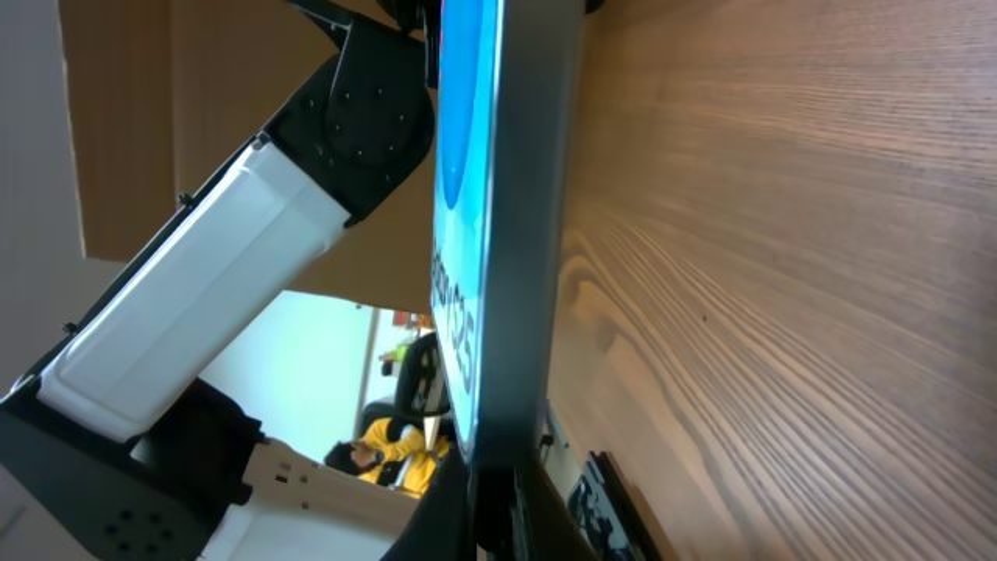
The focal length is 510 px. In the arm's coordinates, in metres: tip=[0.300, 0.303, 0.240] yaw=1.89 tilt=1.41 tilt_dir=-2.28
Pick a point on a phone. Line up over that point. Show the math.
Phone: pixel (522, 203)
Spot straight below the gripper: right of the image
Offset right in the image ≈ 0.061 m, ignoring height (the point only appears left of the landing spot because of the viewpoint)
Offset up in the image ≈ 0.009 m
Image right, in the arm's axes = (cos(yaw), sin(yaw)) = (cos(1.89), sin(1.89)) = (-0.314, 0.949)
Image up, in the arm's axes = (-sin(yaw), cos(yaw)) = (-0.949, -0.314)
Move = offset right × image right + offset up × image up = 0.061 × (-0.314, 0.949) + 0.009 × (-0.949, -0.314) = (-0.028, 0.055) m
Goal = tip + move = (0.300, 0.303) + (-0.028, 0.055) = (0.272, 0.358) m
Distance to move = √((-0.028)² + 0.055²) = 0.062 m
Lined up before moving (within 0.02 m)? 0.062 ≥ 0.02, so no
